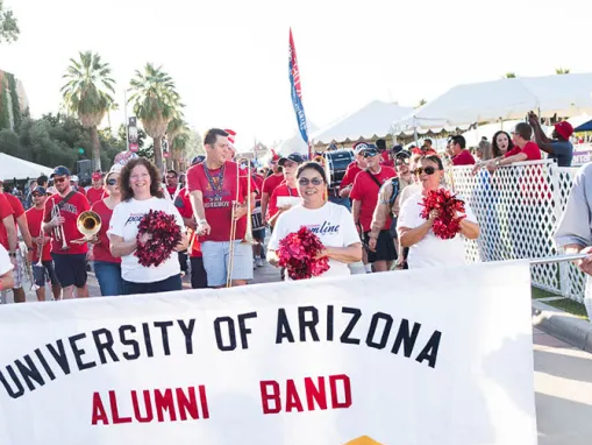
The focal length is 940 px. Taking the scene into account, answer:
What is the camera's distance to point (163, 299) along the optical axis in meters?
4.17

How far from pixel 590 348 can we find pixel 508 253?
5.41m

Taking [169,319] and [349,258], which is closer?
[169,319]

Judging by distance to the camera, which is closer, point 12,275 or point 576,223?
point 576,223

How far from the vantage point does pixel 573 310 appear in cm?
1135

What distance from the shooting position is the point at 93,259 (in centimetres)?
884

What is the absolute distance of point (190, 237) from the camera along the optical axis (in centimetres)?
831

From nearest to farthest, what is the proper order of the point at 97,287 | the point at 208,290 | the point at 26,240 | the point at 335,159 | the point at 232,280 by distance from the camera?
the point at 208,290 → the point at 232,280 → the point at 26,240 → the point at 97,287 → the point at 335,159

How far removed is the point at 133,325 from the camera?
13.6 feet

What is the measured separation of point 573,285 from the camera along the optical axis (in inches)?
483

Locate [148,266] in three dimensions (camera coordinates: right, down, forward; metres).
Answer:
(-1.15, 0.34, 7.19)

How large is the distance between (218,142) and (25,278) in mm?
10694

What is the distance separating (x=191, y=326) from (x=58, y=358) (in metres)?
0.63

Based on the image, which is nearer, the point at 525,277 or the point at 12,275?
the point at 525,277

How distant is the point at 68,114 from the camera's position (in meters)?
75.9

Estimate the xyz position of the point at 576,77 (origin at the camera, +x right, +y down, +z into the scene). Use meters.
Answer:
(7.22, -3.77, 25.75)

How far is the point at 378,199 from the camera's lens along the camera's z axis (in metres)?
10.1

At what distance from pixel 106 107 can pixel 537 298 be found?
215ft

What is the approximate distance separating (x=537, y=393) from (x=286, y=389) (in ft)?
13.1

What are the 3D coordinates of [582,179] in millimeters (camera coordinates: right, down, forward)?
(1339, -199, 4667)

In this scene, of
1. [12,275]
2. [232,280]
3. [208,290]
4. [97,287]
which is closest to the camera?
[208,290]

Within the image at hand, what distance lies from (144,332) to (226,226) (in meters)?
4.26

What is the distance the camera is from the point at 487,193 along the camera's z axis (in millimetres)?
15722
